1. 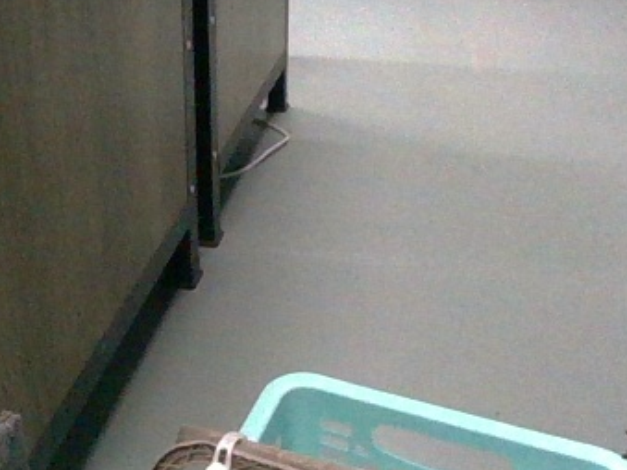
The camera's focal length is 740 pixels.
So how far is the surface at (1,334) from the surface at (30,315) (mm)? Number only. 50
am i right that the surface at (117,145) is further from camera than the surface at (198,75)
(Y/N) N
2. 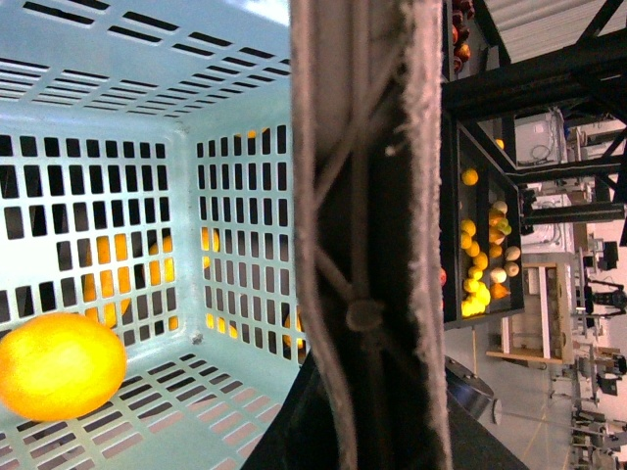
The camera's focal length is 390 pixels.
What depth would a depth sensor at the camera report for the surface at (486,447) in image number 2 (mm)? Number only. 56
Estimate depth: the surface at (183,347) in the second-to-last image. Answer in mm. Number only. 903
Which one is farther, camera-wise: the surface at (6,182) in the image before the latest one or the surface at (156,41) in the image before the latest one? surface at (156,41) in the image before the latest one
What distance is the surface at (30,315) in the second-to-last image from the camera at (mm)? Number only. 570
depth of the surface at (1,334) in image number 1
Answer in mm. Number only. 521
